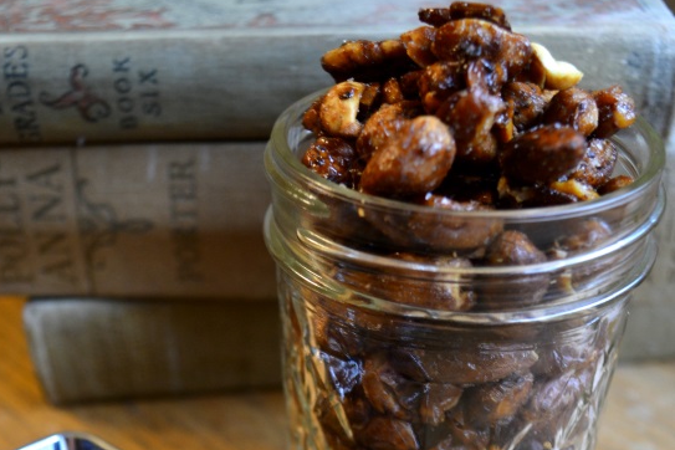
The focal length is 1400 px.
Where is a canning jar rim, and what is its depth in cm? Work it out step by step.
Pixel: (463, 215)
Endpoints: (265, 163), (645, 189)
Size in the image = √((645 − 265)² + (189 − 163)²) = 381 px
Physical size ≈ 6.7 cm
Distance = focal length × physical size / size in the image = 1400 × 6.7 / 381 = 24.6 cm
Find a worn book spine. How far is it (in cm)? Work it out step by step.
Pixel: (151, 348)
Endpoints: (29, 348), (277, 346)
Size in the image = √((277 − 29)² + (348 − 346)²) = 248 px
Physical size ≈ 6.4 cm
Distance = focal length × physical size / size in the image = 1400 × 6.4 / 248 = 36.1 cm
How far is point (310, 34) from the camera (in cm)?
30.8
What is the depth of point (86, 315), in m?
0.351
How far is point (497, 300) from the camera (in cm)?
24.5
